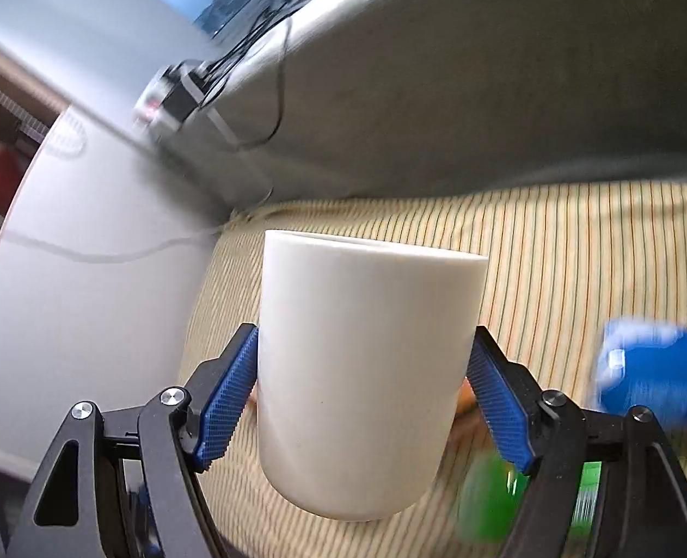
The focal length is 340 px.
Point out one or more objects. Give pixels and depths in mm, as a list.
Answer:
- white cup [363,372]: 72 mm

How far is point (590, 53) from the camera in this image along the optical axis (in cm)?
14.7

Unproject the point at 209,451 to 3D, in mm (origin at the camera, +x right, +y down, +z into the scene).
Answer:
(-32, 42, 69)

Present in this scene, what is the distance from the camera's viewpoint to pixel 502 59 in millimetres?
187

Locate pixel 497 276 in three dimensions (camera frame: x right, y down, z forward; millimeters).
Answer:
(120, 0, 244)

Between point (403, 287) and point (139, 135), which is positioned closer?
point (403, 287)

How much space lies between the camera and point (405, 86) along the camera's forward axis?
0.800 feet

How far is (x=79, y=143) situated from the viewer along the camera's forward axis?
0.412 meters

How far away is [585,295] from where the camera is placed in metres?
0.193

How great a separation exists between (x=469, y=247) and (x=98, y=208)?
0.569 meters

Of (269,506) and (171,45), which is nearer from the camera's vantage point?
(269,506)

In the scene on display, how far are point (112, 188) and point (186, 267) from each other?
0.679 ft

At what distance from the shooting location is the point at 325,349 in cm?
7.4

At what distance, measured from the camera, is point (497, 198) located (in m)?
0.273

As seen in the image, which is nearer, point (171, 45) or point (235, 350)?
point (235, 350)

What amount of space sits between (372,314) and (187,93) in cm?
43.6

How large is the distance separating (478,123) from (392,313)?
25.6 cm

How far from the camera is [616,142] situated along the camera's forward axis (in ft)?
0.659
